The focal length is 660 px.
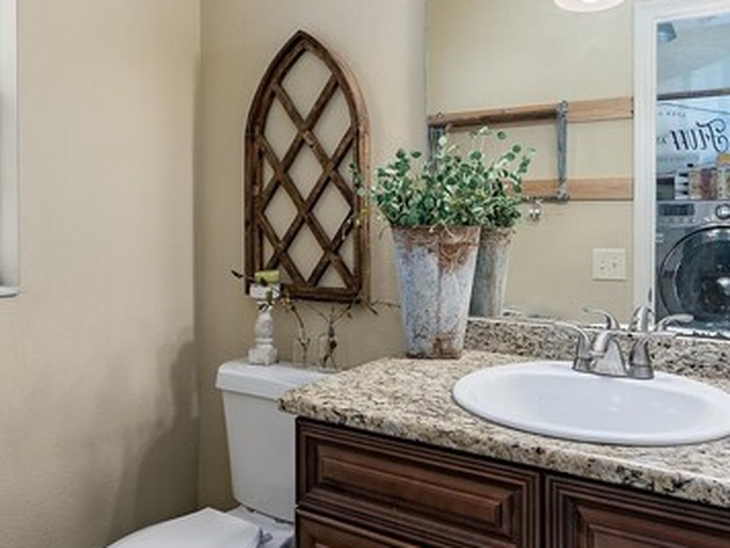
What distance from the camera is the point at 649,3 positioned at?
1453mm

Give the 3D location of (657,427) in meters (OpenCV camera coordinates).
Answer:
(0.58, 0.30, 1.33)

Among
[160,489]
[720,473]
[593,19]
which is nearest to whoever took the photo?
[720,473]

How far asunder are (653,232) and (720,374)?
33cm

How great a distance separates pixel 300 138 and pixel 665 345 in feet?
3.75

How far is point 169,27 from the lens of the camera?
6.84ft

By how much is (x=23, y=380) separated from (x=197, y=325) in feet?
1.97

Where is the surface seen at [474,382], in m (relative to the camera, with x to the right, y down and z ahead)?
(0.22, 0.22, 1.37)

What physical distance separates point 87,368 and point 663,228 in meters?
1.59

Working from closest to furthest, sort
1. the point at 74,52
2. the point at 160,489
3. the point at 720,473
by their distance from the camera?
1. the point at 720,473
2. the point at 74,52
3. the point at 160,489

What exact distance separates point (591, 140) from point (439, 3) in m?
0.55

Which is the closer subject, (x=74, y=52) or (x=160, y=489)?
(x=74, y=52)

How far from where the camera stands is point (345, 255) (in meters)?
1.94

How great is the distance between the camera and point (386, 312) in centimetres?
190

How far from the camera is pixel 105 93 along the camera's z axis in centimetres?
190

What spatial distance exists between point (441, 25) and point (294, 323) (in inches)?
39.0

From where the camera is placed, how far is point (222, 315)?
2202 mm

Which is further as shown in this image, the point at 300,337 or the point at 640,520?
the point at 300,337

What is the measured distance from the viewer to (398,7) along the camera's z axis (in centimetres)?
179

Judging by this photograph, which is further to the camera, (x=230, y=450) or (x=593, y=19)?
(x=230, y=450)

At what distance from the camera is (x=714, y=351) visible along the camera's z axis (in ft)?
4.69

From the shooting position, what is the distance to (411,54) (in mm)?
1790

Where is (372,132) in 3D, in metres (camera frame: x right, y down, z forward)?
(0.02, -0.41, 1.87)
